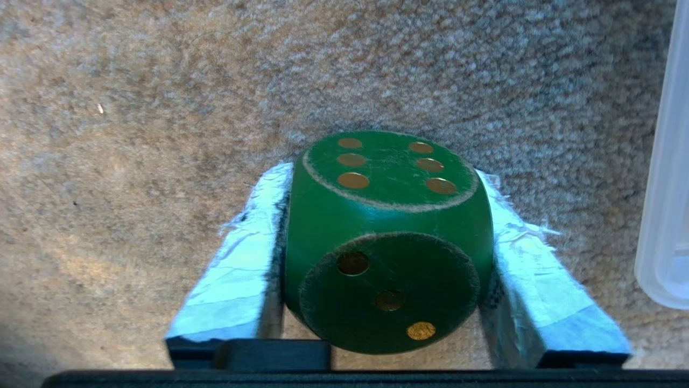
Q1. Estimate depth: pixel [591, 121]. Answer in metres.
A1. 0.098

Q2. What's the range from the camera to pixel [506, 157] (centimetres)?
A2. 11.1

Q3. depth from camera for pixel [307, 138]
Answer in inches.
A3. 4.8

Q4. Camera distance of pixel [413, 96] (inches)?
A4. 4.2

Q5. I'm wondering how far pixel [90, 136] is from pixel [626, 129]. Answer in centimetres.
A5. 19.2

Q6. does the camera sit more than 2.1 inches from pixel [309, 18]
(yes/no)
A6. yes

